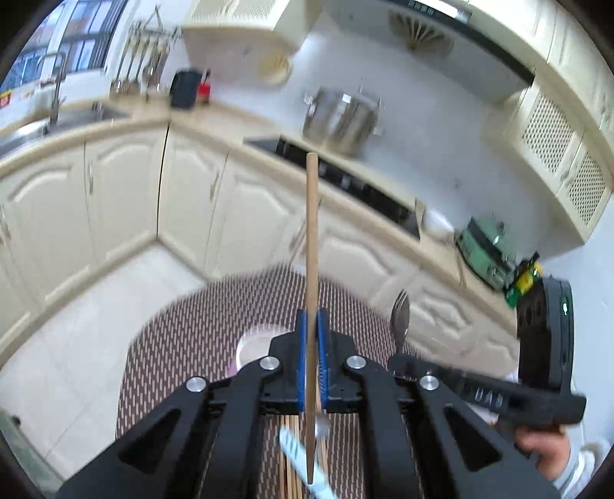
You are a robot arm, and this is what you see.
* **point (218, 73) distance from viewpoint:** 46 inches
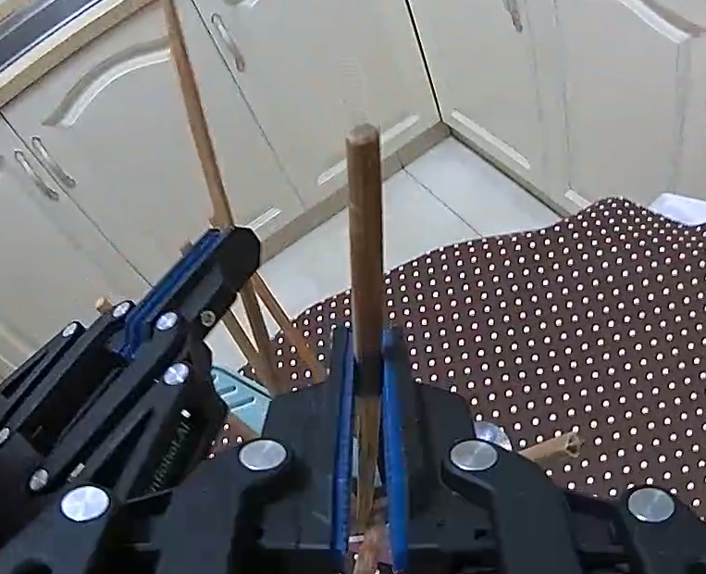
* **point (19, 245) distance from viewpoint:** 42 inches
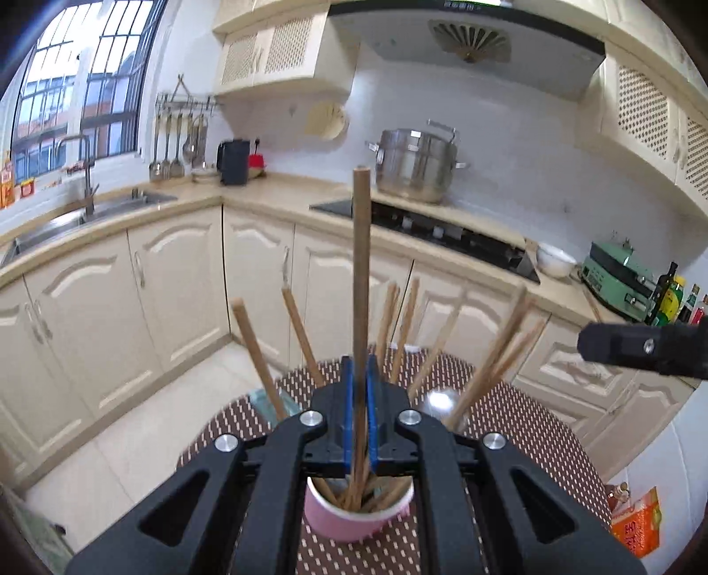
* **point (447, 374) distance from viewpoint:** 17 inches
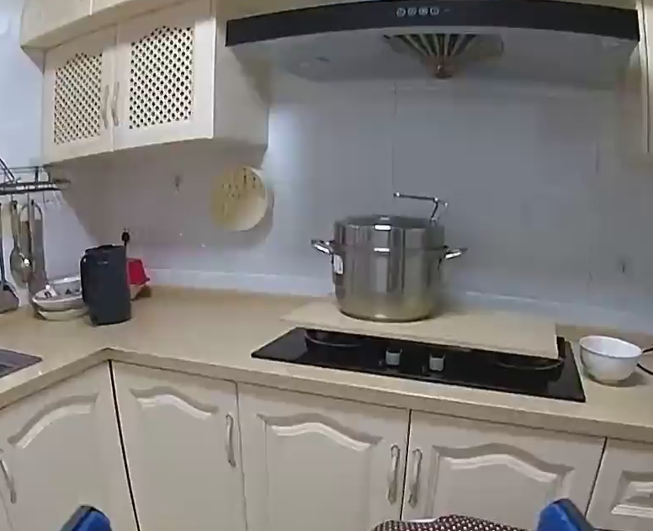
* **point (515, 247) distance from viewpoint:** 57 inches
